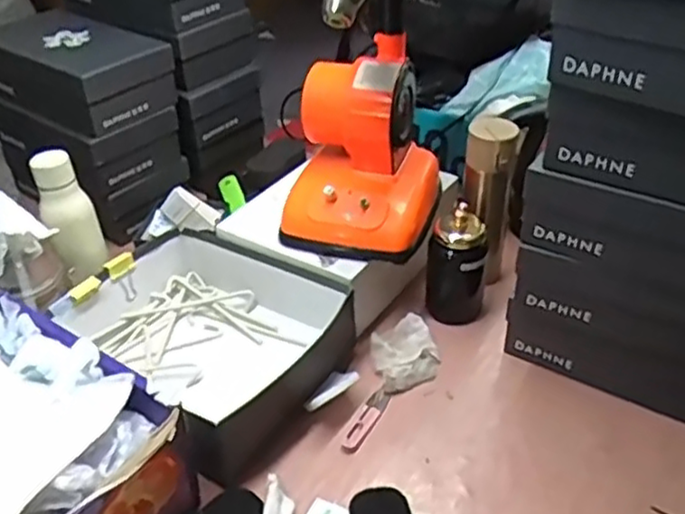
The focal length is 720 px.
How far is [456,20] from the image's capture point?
51.20 inches

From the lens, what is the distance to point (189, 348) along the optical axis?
3.064 ft

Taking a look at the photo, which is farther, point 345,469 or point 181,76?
point 181,76

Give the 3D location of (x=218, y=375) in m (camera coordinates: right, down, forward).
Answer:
(-0.156, 0.148, 0.901)

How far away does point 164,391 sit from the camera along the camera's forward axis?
0.888m

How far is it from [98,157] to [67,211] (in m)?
0.141

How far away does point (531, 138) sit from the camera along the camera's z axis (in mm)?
1019

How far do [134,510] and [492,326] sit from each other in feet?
1.685

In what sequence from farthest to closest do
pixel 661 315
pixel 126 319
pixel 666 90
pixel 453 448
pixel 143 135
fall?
pixel 143 135 → pixel 126 319 → pixel 453 448 → pixel 661 315 → pixel 666 90

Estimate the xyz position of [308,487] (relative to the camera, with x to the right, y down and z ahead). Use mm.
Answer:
(-36, 246, 767)

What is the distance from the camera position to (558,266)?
0.771m

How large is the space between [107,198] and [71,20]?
280mm

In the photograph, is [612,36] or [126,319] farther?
[126,319]

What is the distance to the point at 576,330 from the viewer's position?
32.08 inches

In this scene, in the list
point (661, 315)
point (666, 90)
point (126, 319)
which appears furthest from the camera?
point (126, 319)

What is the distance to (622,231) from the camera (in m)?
0.716

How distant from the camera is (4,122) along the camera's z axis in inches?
45.53

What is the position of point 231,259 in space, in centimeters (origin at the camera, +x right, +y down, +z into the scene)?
(-15.0, 0.3, 97.1)

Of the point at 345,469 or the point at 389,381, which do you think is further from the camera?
the point at 389,381

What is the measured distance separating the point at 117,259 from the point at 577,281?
580mm

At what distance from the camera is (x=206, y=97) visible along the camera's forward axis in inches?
44.80

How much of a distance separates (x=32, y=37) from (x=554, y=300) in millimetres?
829

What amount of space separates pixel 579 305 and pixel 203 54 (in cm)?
69.7
